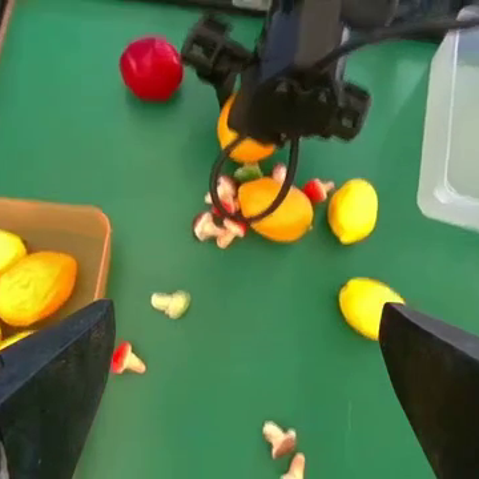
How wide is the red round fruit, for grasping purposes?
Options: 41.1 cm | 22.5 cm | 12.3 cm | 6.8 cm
6.8 cm
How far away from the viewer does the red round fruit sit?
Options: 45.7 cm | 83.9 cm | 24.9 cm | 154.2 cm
45.7 cm
